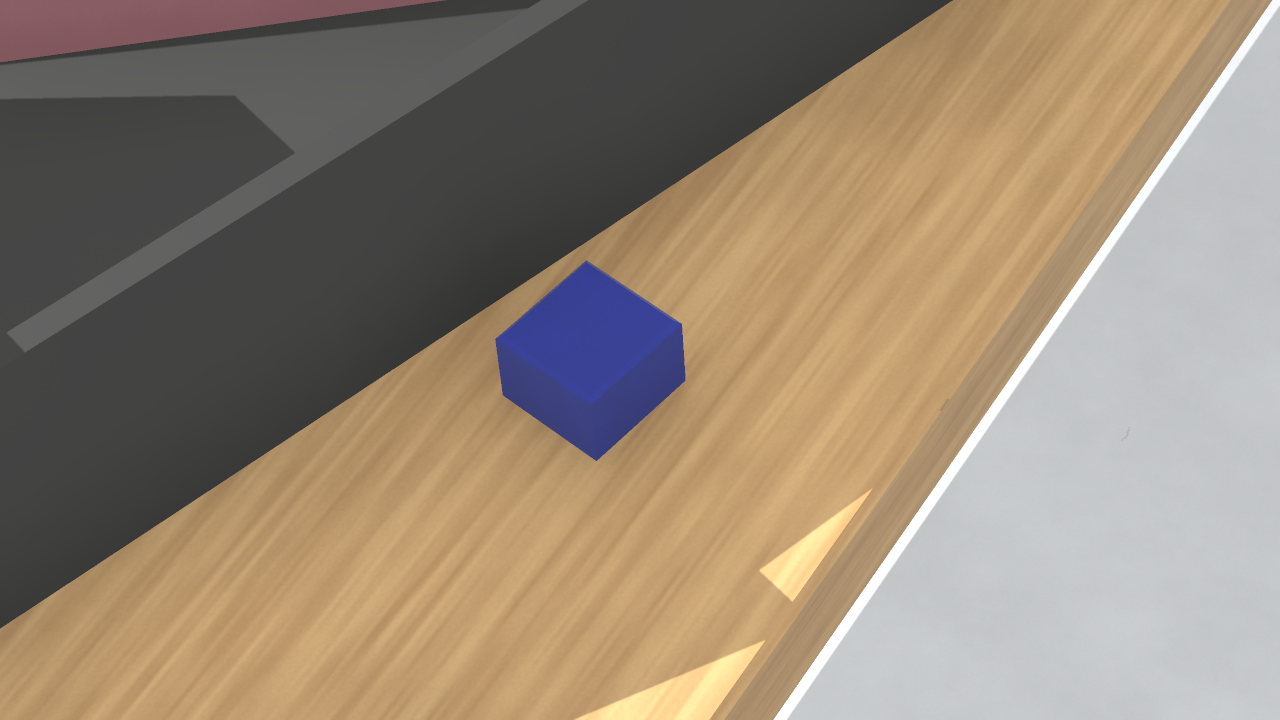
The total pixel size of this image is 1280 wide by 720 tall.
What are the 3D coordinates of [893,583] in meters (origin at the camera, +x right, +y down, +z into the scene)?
(0.110, 0.097, 1.454)

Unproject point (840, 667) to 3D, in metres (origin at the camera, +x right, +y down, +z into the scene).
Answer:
(0.085, 0.131, 1.428)

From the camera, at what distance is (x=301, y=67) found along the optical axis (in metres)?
0.81

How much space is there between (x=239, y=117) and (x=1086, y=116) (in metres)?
0.20

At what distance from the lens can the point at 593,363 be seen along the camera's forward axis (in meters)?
0.73

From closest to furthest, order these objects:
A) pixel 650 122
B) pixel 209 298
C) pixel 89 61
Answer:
pixel 209 298, pixel 650 122, pixel 89 61

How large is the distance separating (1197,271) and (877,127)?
0.78 m

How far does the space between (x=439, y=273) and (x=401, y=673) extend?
0.311ft

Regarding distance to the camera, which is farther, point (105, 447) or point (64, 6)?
point (64, 6)

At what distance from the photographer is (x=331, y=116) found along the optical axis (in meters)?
0.81

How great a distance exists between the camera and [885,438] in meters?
0.74

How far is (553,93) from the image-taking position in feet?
2.41

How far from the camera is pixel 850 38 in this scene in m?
0.80

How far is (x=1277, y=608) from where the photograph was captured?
1435mm

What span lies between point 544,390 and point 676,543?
4.5 cm

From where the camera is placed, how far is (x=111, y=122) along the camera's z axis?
2.648 feet

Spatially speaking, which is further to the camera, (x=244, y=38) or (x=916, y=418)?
(x=244, y=38)
